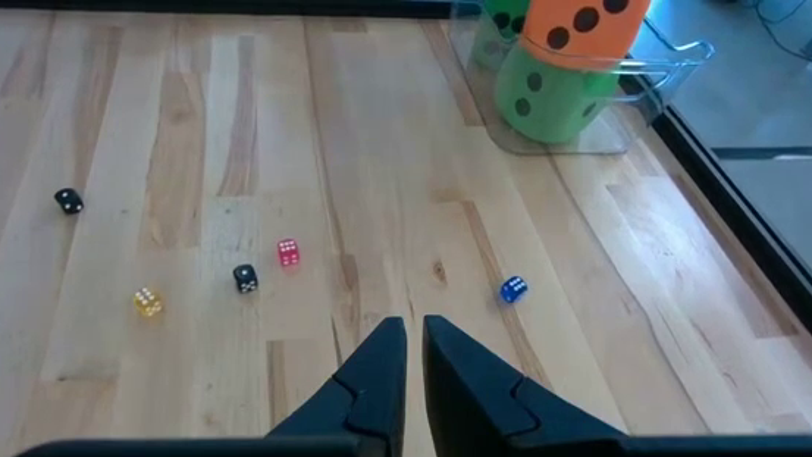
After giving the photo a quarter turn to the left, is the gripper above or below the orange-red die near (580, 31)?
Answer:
Below.
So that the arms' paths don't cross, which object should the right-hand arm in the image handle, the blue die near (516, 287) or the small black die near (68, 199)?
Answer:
The blue die.
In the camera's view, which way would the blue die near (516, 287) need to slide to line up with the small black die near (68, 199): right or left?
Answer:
Left.
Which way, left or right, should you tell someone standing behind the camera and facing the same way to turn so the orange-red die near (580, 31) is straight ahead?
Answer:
Right.
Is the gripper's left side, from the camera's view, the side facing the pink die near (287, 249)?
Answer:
Yes.
